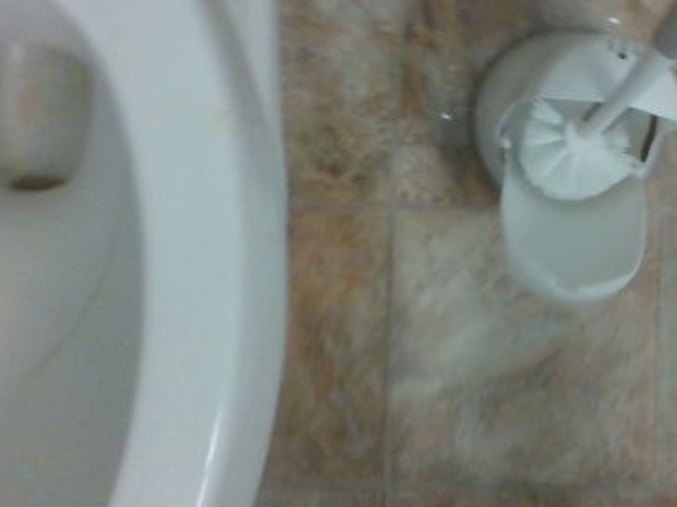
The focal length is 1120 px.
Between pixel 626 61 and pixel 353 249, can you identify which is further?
pixel 353 249

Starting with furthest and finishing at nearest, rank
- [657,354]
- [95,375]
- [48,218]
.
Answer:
[657,354] > [48,218] > [95,375]

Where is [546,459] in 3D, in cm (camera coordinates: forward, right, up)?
(81.6, 15.2, -15.0)

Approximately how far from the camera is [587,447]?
2.668 ft

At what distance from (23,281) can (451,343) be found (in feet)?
1.022

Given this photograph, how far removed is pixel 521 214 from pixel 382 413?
21.6 centimetres

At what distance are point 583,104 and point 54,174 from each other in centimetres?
33.8

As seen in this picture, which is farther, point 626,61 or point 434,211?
point 434,211

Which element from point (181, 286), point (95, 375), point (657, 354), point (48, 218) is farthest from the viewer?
point (657, 354)

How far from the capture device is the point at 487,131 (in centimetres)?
78.3

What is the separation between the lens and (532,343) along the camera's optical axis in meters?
0.813

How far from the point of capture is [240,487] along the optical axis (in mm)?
468

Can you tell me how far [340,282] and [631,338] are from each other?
0.709 feet

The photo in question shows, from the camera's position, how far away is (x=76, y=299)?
2.091 ft

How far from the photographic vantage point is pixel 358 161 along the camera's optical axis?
81.7 cm

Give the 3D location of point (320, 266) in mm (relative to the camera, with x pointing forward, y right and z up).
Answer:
(823, -14, -9)

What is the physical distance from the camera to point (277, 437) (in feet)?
2.720

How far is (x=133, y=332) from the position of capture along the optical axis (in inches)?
19.36

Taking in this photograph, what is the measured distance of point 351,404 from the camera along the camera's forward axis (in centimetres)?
82.4

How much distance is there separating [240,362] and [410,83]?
407mm

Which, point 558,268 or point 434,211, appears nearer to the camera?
point 558,268

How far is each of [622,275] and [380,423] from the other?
0.797 ft

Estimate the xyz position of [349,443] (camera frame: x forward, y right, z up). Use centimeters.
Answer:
(82.5, 0.8, -13.8)
